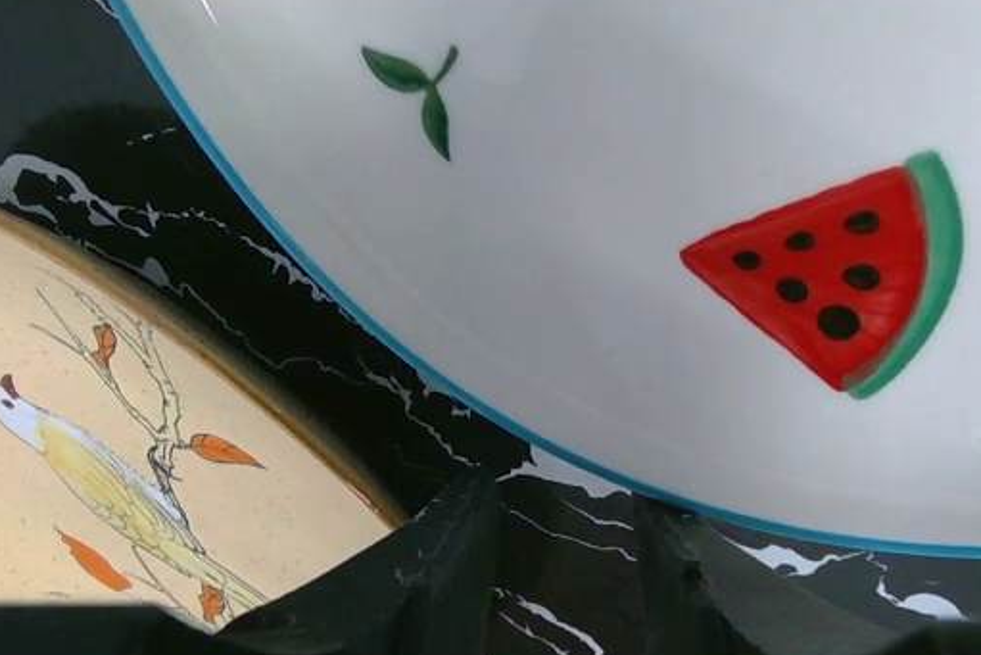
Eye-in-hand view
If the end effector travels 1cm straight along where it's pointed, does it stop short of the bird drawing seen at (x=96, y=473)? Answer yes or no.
Yes.

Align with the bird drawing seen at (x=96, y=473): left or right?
left

